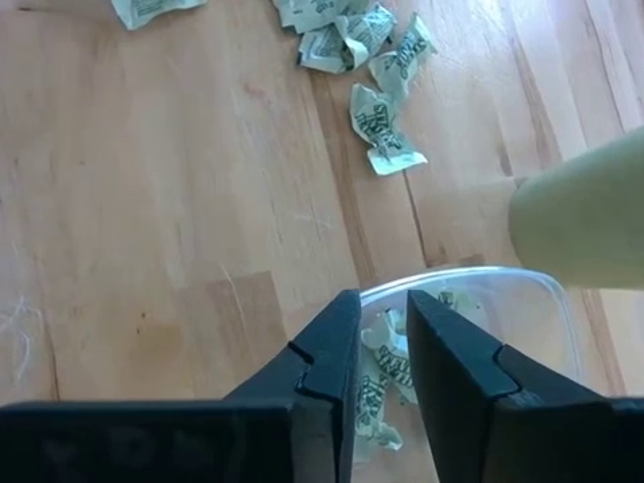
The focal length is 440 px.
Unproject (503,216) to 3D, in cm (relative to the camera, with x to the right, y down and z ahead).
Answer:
(11.5, -1.6, 26.8)

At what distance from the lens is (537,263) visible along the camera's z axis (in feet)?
0.856

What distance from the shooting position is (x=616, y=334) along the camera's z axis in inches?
11.65

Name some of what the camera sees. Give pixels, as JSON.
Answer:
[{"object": "rectangular bin", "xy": [535, 319]}]

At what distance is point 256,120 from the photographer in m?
0.212

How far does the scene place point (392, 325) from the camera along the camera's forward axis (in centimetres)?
19.4

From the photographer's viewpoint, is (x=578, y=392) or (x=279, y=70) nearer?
(x=578, y=392)

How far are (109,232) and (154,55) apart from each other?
0.082 m

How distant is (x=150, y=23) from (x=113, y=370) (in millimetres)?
150

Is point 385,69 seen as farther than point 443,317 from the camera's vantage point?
Yes

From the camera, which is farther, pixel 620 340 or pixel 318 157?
pixel 620 340

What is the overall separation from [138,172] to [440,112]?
6.80 inches

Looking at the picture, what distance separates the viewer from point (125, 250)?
0.594 feet

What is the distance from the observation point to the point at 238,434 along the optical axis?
35 mm

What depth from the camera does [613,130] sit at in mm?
331

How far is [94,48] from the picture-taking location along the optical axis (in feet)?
0.617

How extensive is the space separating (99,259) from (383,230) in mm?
132

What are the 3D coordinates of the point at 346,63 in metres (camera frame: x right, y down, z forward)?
(0.013, -0.093, 0.228)
